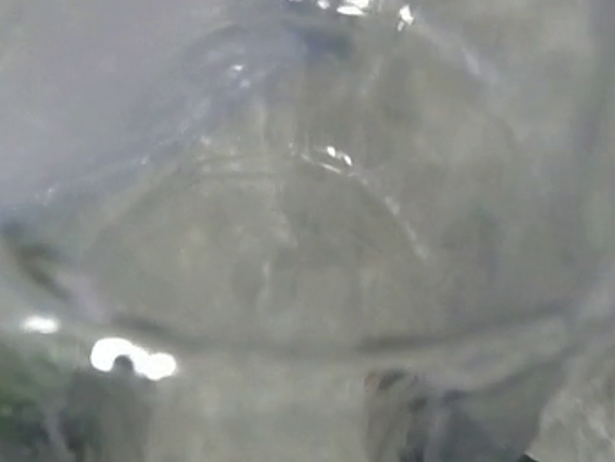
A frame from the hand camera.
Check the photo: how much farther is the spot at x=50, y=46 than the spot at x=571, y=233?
0.118 meters
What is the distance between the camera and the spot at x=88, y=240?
0.363 meters
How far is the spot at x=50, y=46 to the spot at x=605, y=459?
0.352 meters
